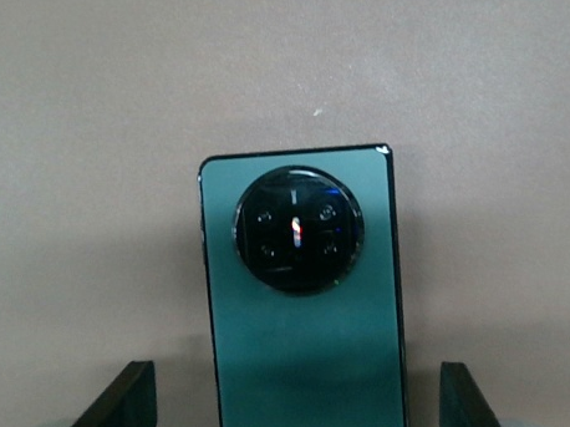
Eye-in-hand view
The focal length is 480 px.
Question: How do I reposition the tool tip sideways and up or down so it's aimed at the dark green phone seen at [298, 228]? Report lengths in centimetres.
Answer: Lining up the fingers on the dark green phone means moving them 0.0 centimetres to the left and 4.9 centimetres up.

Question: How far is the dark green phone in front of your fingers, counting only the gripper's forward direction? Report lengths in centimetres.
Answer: Looking down the gripper's axis, the fingertips are behind the dark green phone by 0.8 centimetres.

